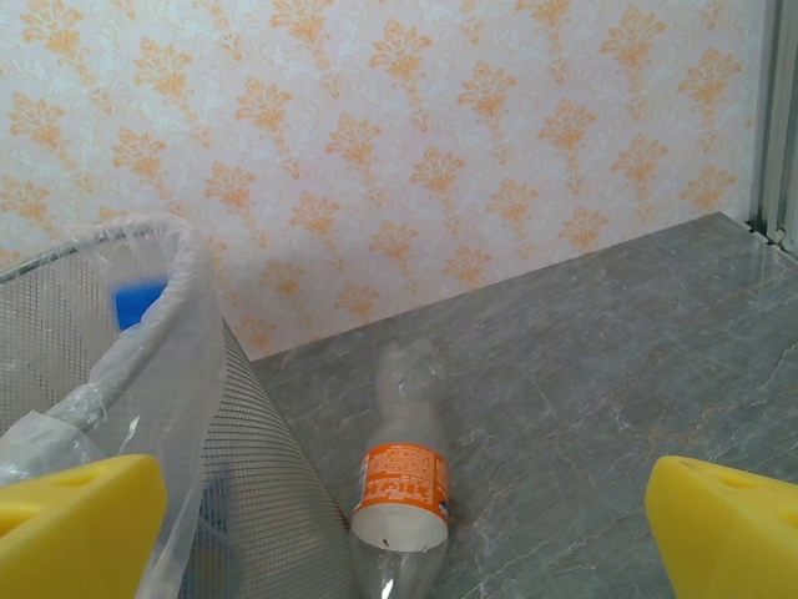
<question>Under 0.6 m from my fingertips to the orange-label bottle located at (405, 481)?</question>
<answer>yes</answer>
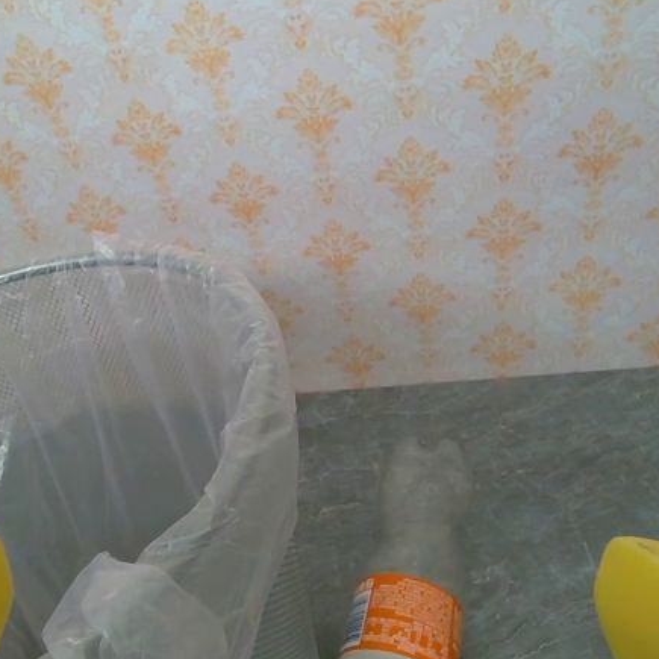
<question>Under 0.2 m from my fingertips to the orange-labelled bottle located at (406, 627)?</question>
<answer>no</answer>
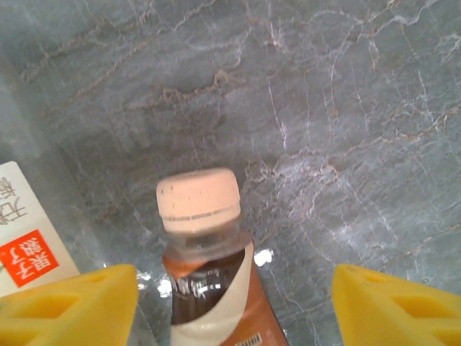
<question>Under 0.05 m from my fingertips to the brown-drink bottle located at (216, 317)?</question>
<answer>yes</answer>
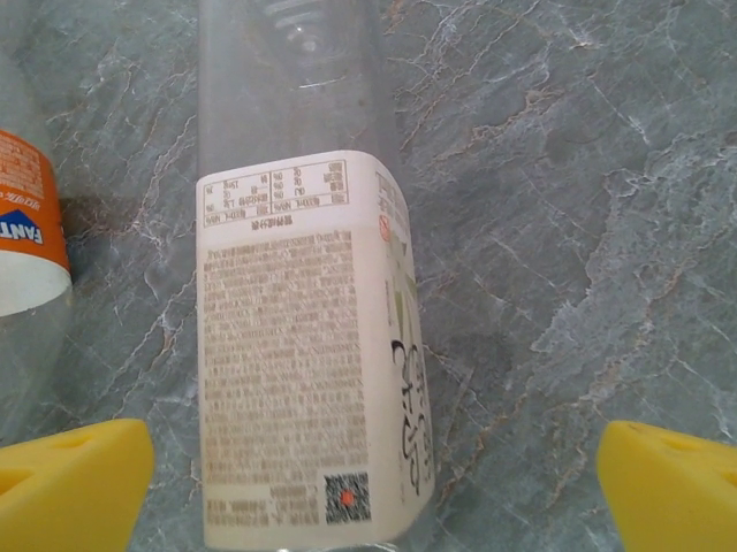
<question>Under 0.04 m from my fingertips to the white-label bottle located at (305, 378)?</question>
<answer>yes</answer>
